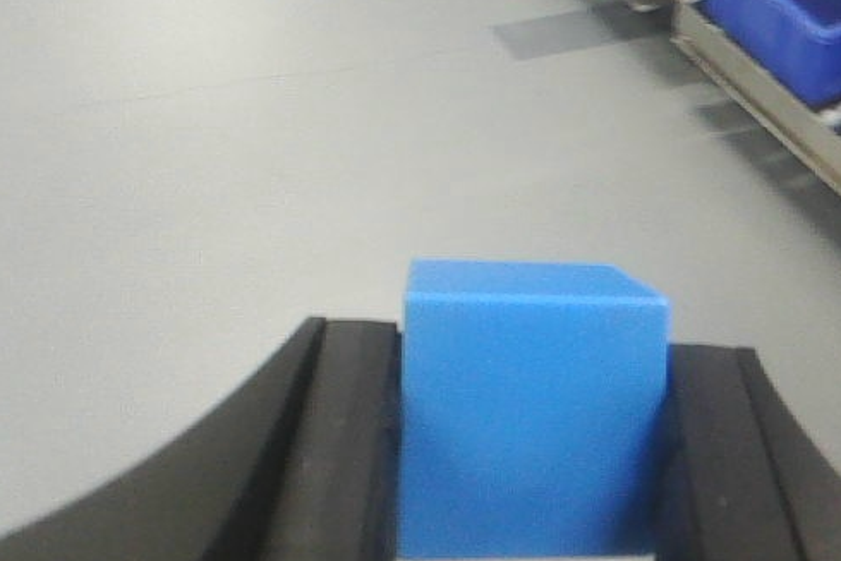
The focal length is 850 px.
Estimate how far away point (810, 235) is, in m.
1.521
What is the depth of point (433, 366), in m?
0.108
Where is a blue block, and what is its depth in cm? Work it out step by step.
Position in the image: (534, 362)
Endpoints: (404, 409), (658, 416)
Apparent size = sqrt((658 - 404)^2 + (416 - 409)^2) = 254 px
Physical size ≈ 3.3 cm
Distance from the camera = focal length * physical size / apparent size = 850 * 3.3 / 254 = 11.0 cm
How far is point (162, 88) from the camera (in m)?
1.423
